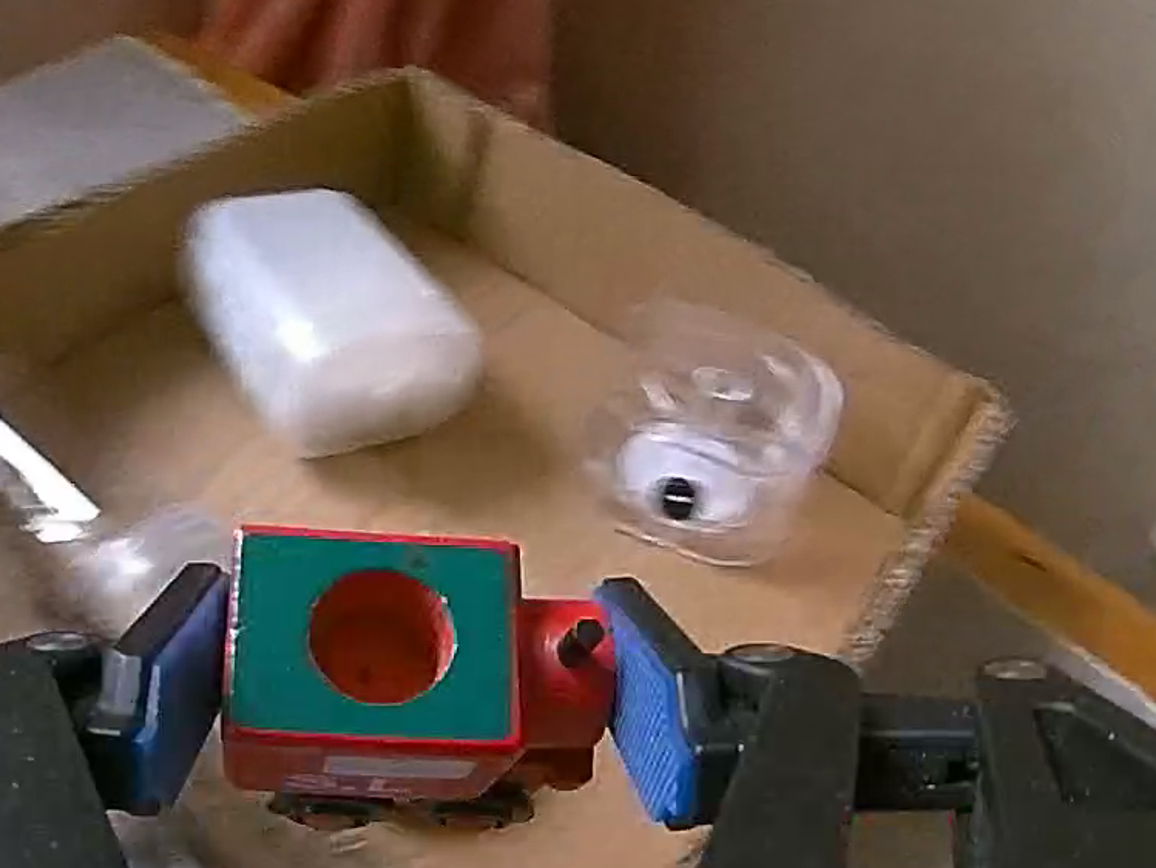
Question: Using top-left origin pixel coordinates, which of the red toy train or the white bottle at 321,318 has the maximum vertical coordinate?
1. the white bottle 2. the red toy train
Answer: 2

Question: Sweeping a ruler's edge bottom-to-top across the picture, which object does it meet first, the red toy train or the white bottle at 321,318?
1. the white bottle 2. the red toy train
Answer: 2

Question: If the red toy train were knocked straight sideways toward the farther of the photo's left and right edges, which edge would it head for, left or right?
1. right 2. left
Answer: 1

Question: If the camera were focused on the red toy train, would switching to the white bottle at 321,318 mean focusing farther away?
1. yes 2. no
Answer: 1

